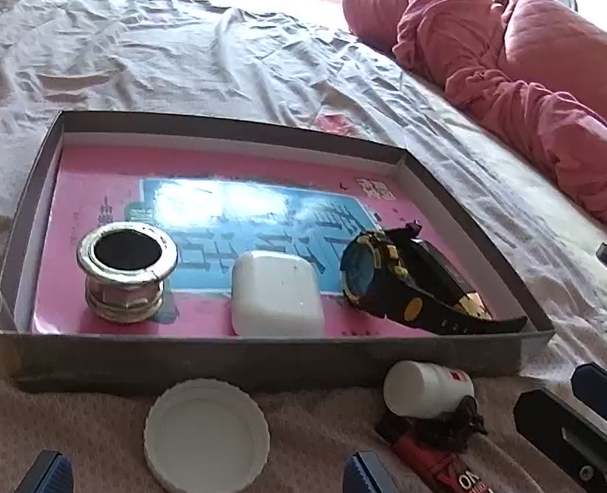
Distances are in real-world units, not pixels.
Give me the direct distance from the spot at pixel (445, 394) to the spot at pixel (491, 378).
7.8 centimeters

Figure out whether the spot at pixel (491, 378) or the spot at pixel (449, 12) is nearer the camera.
The spot at pixel (491, 378)

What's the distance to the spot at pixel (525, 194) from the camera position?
61.4 centimeters

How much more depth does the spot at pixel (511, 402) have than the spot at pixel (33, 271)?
5.1 centimeters

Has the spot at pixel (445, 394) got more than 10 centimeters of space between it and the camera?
Yes

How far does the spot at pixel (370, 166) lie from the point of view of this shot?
41.8 centimeters

